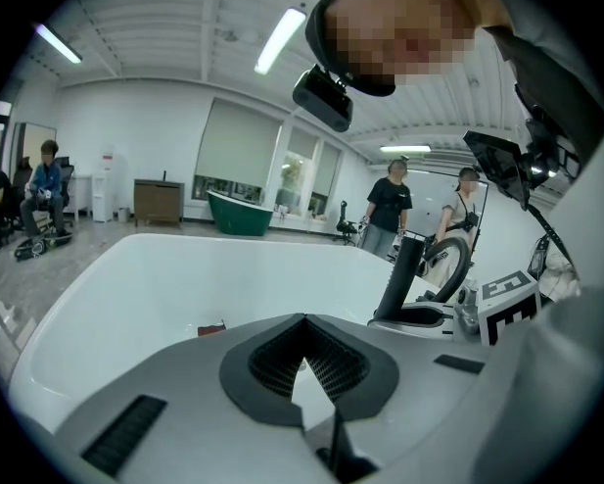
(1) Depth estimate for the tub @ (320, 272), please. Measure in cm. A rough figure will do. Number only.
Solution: 89
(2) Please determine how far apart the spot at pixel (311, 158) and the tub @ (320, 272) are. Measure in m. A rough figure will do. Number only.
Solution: 3.35
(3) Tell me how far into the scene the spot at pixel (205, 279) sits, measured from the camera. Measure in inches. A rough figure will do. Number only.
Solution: 23
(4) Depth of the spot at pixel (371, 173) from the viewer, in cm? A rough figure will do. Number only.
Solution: 440
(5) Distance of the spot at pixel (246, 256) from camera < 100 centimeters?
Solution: Yes.
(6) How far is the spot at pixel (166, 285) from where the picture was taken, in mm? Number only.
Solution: 496
